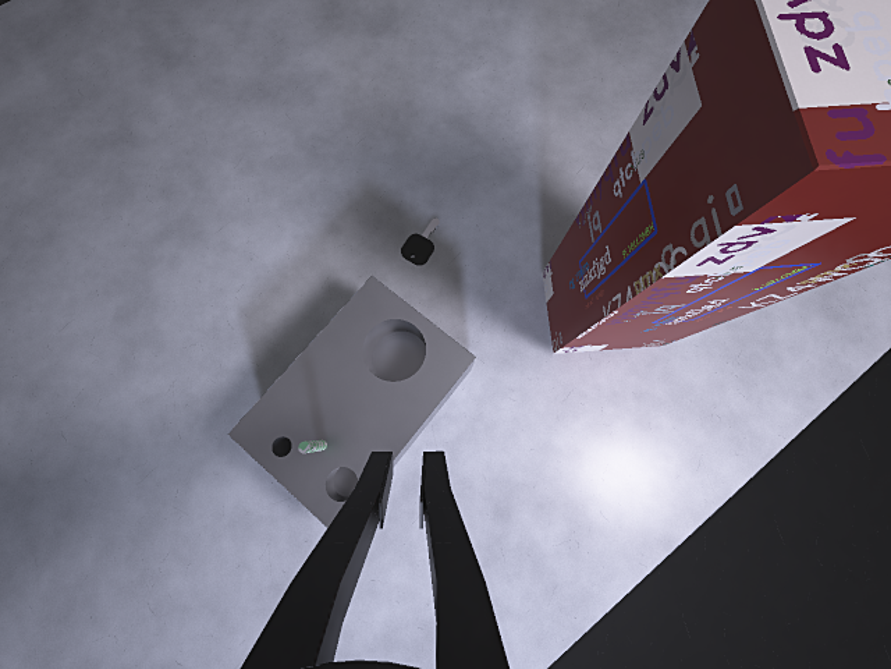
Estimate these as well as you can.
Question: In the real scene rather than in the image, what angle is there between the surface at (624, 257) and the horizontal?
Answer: about 90°

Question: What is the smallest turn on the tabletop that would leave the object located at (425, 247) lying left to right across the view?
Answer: about 59°

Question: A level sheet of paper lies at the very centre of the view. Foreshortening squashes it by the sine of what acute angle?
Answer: about 76°

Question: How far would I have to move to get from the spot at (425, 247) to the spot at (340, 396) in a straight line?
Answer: about 6 in

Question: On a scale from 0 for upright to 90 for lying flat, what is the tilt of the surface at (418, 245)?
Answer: about 90°

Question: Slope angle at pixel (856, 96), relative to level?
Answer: about 0°

